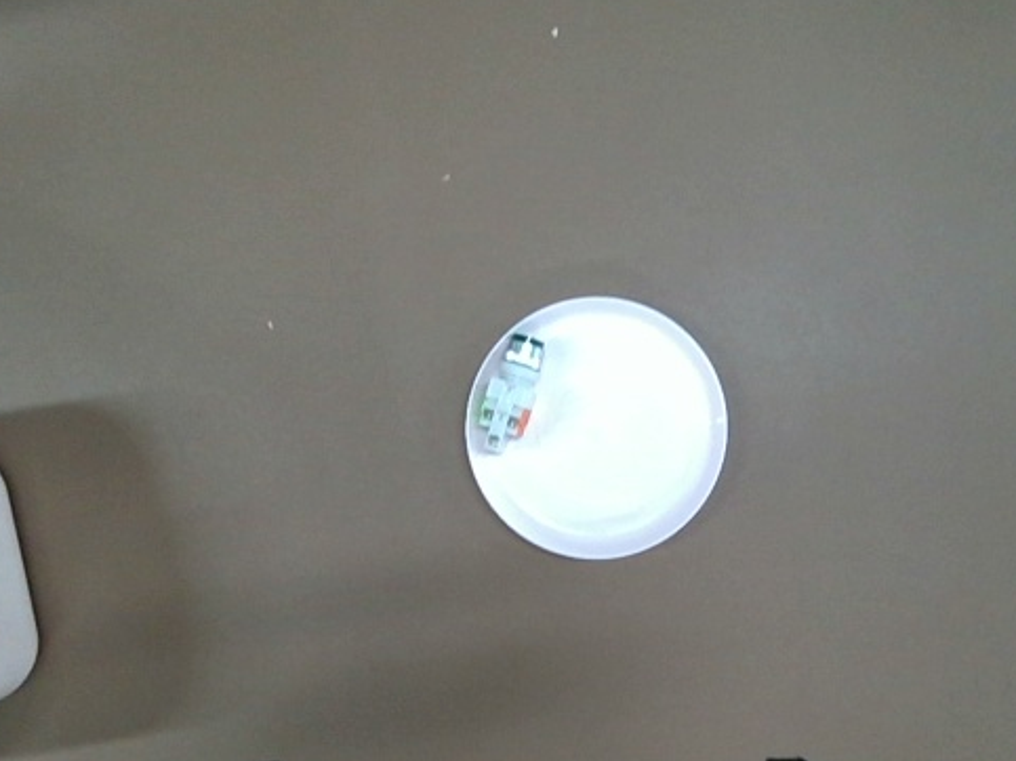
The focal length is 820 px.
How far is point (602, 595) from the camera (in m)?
0.600
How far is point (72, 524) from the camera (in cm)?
60.9
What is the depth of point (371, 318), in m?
0.594
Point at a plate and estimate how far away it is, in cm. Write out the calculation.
Pixel: (613, 465)
Edges: (465, 427), (726, 427)
Apparent size = 726 − 465 = 261 px
Real size ≈ 18.5 cm
Depth = focal length × real size ÷ apparent size = 820 × 18.5 ÷ 261 = 58.1 cm
